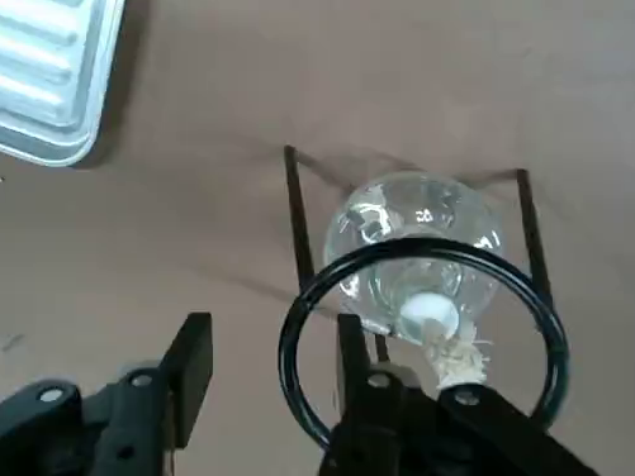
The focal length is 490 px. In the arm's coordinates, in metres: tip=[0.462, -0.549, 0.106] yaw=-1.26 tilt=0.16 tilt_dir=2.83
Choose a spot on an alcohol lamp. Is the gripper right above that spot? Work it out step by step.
Alcohol lamp: pixel (416, 208)
Where the gripper would land: (309, 220)
Gap right in the picture ≈ 0.050 m
Gap up in the picture ≈ 0.023 m
Picture right, in the arm's axes = (cos(yaw), sin(yaw)) = (cos(-1.26), sin(-1.26)) = (0.306, -0.952)
Picture up, in the arm's axes = (-sin(yaw), cos(yaw)) = (0.952, 0.306)
Move = gap right × picture right + gap up × picture up = 0.050 × (0.306, -0.952) + 0.023 × (0.952, 0.306) = (0.037, -0.041) m
Goal = tip + move = (0.462, -0.549) + (0.037, -0.041) = (0.499, -0.590) m
Distance to move = √(0.037² + (-0.041)²) = 0.055 m
Lined up (within 0.02 m)? 0.055 ≥ 0.02, so no
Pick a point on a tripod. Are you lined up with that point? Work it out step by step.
Tripod: pixel (534, 236)
Where the gripper would land: (309, 220)
Gap right in the picture ≈ 0.113 m
Gap up in the picture ≈ -0.001 m
Picture right, in the arm's axes = (cos(yaw), sin(yaw)) = (cos(-1.26), sin(-1.26)) = (0.306, -0.952)
Picture up, in the arm's axes = (-sin(yaw), cos(yaw)) = (0.952, 0.306)
Move = gap right × picture right + gap up × picture up = 0.113 × (0.306, -0.952) + (-0.001) × (0.952, 0.306) = (0.034, -0.108) m
Goal = tip + move = (0.462, -0.549) + (0.034, -0.108) = (0.496, -0.657) m
Distance to move = √(0.034² + (-0.108)²) = 0.113 m
Lined up (within 0.02 m)? 0.113 ≥ 0.02, so no
